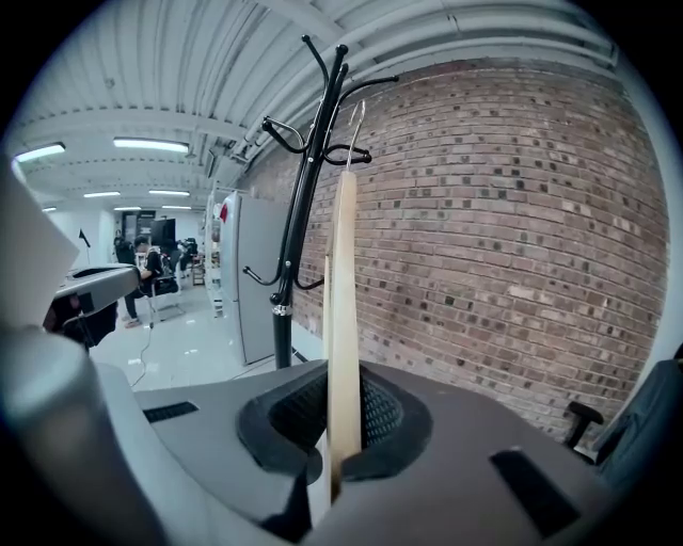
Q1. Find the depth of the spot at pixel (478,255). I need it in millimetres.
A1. 601 mm

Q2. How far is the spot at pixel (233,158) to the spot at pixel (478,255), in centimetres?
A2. 324.8 cm

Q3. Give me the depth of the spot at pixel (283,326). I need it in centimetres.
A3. 39.3 cm

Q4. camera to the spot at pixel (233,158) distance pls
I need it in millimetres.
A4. 1953 mm

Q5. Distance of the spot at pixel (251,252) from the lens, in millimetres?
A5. 1166 mm

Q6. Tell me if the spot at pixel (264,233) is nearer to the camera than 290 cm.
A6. yep

